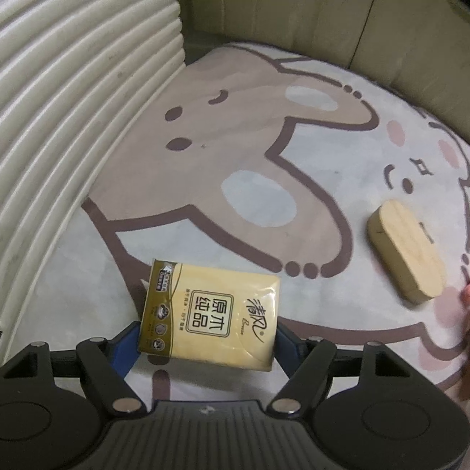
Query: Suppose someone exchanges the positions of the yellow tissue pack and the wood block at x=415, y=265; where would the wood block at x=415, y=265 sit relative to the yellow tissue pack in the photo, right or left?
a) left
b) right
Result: a
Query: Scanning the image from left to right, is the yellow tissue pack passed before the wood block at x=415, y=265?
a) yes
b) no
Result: a
